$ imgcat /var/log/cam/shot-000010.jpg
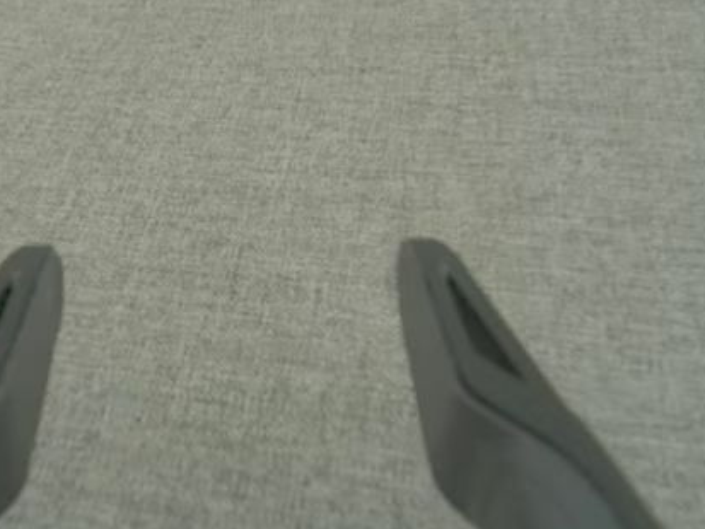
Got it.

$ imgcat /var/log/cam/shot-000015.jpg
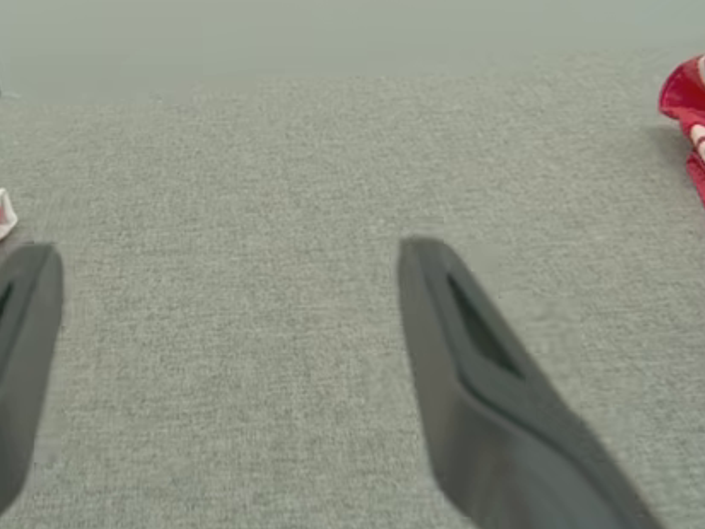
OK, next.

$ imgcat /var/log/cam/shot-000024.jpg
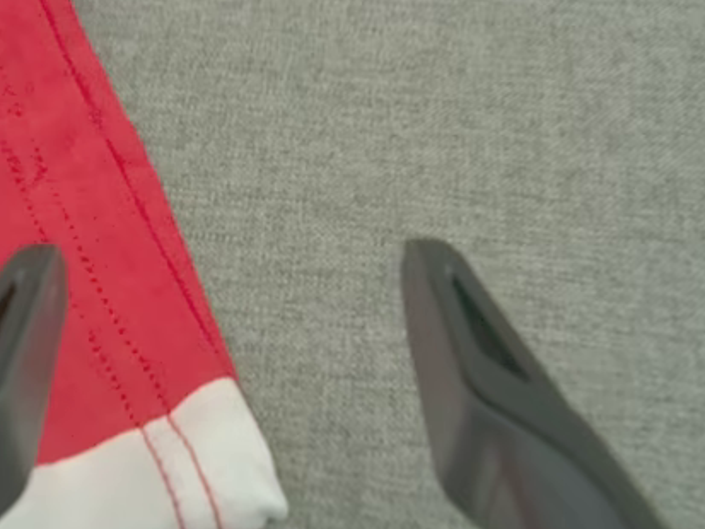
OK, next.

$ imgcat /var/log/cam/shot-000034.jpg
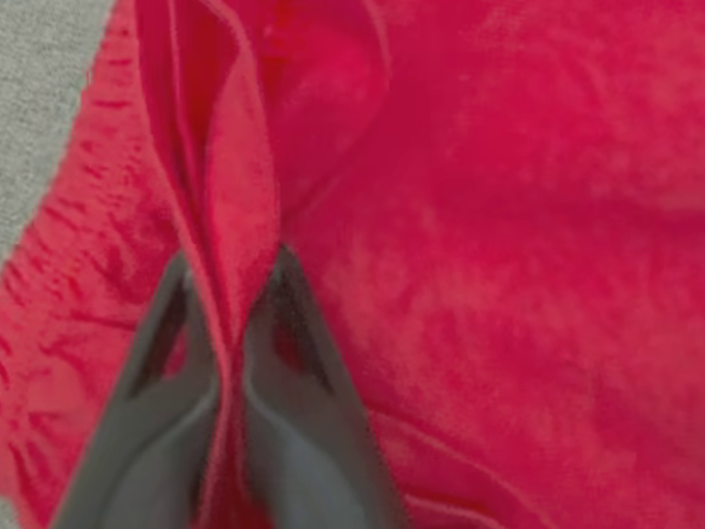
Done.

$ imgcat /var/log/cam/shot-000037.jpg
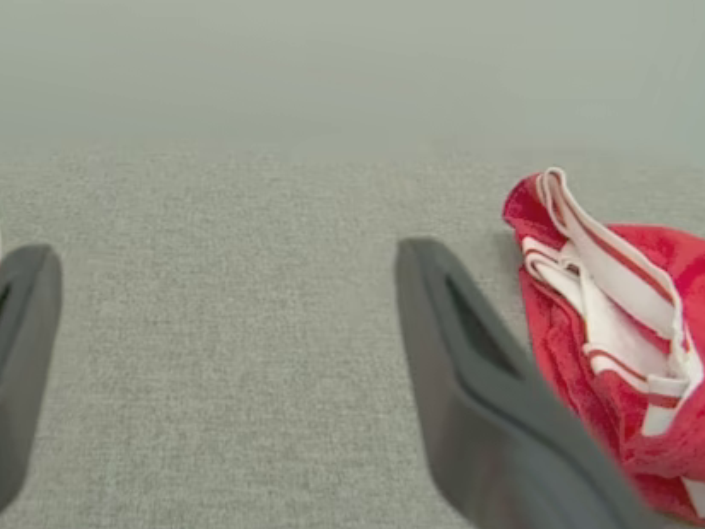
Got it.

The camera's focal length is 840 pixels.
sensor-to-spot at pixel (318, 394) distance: 302 mm
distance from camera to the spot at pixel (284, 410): 293 mm
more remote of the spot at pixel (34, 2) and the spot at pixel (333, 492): The spot at pixel (34, 2)
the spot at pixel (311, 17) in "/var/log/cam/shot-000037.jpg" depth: 743 mm
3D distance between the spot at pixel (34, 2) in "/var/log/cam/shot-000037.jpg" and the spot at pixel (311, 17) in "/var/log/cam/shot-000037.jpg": 246 mm
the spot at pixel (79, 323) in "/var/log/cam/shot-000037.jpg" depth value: 314 mm
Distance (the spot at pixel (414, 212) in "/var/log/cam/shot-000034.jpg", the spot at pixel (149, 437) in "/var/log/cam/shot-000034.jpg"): 63 mm
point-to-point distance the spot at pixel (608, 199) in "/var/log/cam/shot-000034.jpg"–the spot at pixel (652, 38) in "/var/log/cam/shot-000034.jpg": 26 mm
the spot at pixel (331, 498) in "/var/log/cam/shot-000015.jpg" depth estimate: 228 mm
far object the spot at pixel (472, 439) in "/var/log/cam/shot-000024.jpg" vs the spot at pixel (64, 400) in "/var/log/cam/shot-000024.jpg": The spot at pixel (64, 400) in "/var/log/cam/shot-000024.jpg"
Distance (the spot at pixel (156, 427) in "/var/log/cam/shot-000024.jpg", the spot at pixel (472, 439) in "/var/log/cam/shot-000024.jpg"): 61 mm
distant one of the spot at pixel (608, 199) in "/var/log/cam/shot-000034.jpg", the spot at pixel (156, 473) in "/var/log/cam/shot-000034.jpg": The spot at pixel (608, 199) in "/var/log/cam/shot-000034.jpg"
